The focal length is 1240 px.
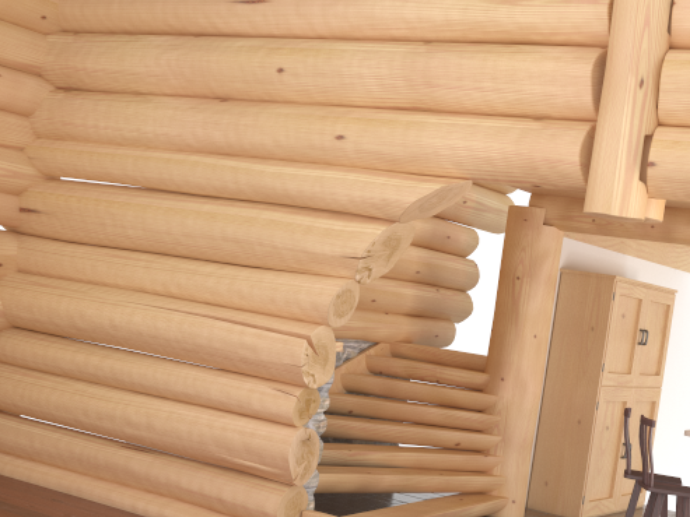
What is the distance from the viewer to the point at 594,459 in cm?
1193

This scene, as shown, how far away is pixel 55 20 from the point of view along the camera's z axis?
10.5 m

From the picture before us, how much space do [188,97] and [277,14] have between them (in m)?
1.05

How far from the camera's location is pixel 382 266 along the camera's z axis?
29.3ft

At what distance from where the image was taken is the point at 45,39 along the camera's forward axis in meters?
10.5

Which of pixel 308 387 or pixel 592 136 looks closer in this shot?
pixel 592 136

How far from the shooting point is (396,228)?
28.6 ft

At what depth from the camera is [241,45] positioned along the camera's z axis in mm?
9359

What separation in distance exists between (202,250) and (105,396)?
141 centimetres

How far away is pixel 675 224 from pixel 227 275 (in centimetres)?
405

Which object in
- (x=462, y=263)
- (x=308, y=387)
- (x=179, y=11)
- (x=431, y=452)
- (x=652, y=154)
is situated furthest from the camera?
(x=462, y=263)

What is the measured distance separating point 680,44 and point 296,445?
3.75 m

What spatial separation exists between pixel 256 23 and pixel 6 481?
4104mm

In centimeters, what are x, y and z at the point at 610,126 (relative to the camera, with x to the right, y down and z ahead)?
(163, -81, 753)

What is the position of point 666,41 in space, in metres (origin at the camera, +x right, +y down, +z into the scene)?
(1.98, -1.34, 7.57)

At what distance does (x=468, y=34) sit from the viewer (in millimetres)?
8418

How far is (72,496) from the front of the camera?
969 centimetres

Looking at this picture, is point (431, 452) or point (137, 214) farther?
point (431, 452)

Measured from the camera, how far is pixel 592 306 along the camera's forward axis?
11991 mm

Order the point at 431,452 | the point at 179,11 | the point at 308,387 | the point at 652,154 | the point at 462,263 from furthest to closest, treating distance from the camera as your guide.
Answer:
the point at 462,263
the point at 431,452
the point at 179,11
the point at 308,387
the point at 652,154

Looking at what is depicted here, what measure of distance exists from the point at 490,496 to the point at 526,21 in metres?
4.91

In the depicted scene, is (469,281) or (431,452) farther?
(469,281)

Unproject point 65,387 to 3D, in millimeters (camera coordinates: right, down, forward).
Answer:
(-2223, 1035, 10009)
